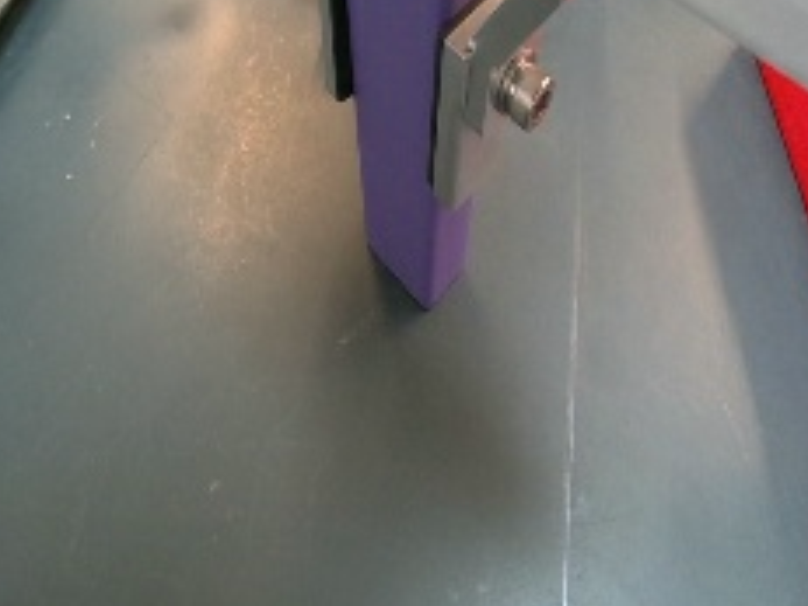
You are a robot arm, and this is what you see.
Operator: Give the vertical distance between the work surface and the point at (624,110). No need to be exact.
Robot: Around 0 millimetres.
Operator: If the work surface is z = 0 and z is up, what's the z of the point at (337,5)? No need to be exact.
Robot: Around 73 millimetres.
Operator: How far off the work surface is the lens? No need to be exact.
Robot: Around 173 millimetres.
